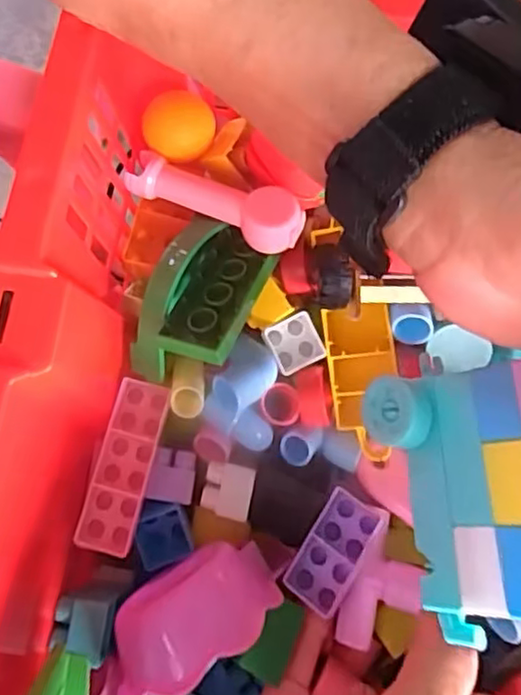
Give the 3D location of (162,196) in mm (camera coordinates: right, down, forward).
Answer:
(-49, -76, 300)

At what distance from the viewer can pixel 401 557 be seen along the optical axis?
1.088 ft

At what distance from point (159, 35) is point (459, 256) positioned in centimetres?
12.7

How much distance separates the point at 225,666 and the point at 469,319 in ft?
0.707

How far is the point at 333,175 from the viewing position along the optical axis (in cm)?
19.0

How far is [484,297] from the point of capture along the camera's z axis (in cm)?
18.5

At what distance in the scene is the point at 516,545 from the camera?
0.211 metres

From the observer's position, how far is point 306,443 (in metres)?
0.318

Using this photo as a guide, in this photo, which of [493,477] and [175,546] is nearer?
[493,477]

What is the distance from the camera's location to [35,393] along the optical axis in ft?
0.747

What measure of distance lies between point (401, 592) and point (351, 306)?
5.06 inches

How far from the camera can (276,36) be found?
0.184m

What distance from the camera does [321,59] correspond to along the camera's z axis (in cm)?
18.0

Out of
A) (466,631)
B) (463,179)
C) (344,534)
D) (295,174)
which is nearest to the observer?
(463,179)

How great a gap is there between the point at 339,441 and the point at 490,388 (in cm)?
12.2

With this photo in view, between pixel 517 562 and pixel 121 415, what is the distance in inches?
6.94

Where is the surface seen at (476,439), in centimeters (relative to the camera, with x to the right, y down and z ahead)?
(6.9, 2.6, 22.3)

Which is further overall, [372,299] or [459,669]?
[372,299]

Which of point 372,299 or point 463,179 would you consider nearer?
point 463,179

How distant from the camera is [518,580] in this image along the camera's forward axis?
0.209 m

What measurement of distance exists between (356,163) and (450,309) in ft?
0.177

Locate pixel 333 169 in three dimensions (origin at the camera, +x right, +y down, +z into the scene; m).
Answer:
(0.023, -0.056, 0.188)

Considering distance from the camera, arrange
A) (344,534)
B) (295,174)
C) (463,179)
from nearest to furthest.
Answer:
1. (463,179)
2. (295,174)
3. (344,534)
